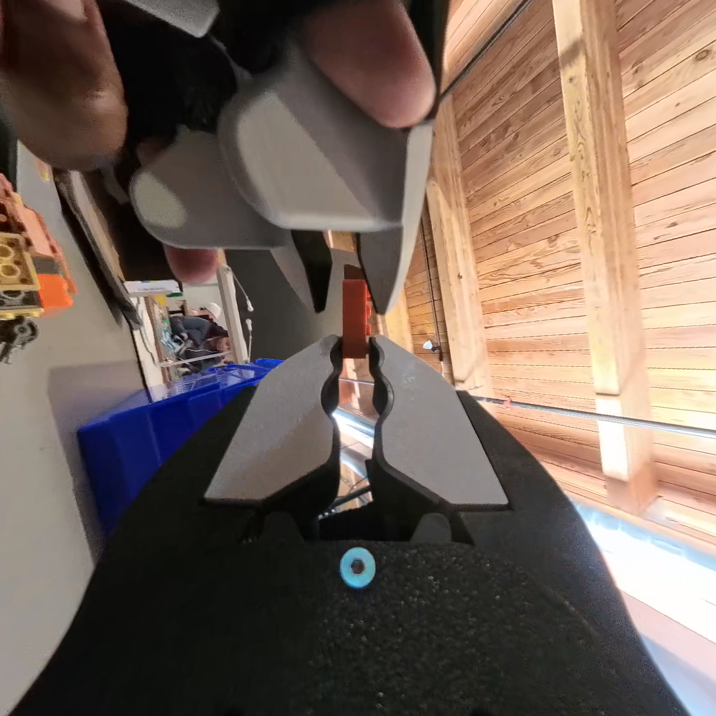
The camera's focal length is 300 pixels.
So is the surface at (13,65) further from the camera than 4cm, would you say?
Yes
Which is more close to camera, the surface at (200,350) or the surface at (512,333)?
The surface at (200,350), by the look of it.
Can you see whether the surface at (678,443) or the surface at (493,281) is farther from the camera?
The more distant is the surface at (493,281).
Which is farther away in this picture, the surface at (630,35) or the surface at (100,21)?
The surface at (630,35), I'd say.
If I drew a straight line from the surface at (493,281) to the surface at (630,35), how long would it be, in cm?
Approximately 163cm.
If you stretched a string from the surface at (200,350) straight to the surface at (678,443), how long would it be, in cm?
That's roughly 327cm.
